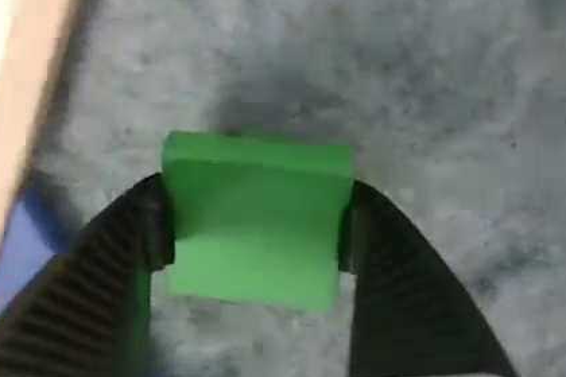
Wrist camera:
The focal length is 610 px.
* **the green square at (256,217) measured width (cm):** 3.4
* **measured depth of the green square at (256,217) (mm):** 121
